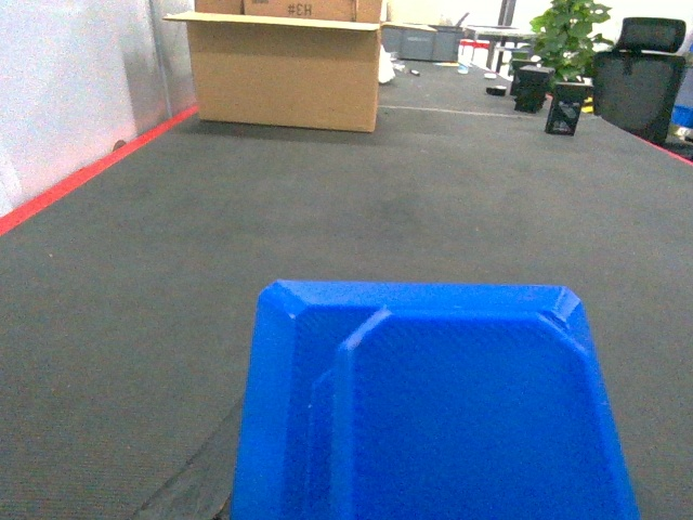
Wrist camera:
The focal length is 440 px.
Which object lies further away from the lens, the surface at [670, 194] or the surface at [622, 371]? the surface at [670, 194]
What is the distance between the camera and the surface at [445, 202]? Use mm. 766 millimeters
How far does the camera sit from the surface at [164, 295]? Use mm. 483 millimeters
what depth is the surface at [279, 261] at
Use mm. 558 millimeters
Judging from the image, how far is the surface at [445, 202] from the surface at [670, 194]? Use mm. 488 millimeters
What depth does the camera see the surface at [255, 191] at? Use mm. 757 millimeters
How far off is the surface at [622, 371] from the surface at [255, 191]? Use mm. 595 millimeters
